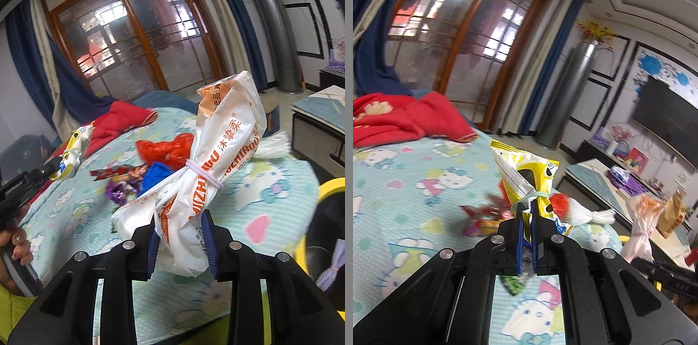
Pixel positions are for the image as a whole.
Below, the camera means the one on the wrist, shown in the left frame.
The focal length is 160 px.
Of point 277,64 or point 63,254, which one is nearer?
point 63,254

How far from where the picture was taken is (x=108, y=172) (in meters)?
0.32

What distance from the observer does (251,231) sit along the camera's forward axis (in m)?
0.16

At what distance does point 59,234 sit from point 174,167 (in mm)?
326

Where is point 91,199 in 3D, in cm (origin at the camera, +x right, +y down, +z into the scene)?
(-19.6, 6.4, 35.4)

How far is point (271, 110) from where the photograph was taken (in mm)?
992

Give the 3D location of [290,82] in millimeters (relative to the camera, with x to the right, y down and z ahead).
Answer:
(1537, -1205, 1491)

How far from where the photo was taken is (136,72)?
5.194 feet

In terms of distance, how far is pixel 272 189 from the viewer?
0.19 meters

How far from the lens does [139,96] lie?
1.76 meters

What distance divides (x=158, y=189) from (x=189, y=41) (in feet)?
7.02

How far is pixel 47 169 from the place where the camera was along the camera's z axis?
0.18 m

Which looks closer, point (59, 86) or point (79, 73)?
point (59, 86)

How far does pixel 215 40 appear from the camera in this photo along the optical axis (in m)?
1.49

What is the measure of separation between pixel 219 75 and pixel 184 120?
1.85 meters

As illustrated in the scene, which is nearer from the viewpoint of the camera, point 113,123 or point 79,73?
point 113,123

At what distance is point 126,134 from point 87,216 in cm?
35.3

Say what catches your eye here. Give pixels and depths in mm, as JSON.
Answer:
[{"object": "banded white-and-orange plastic bag", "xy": [223, 158], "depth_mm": 104}]
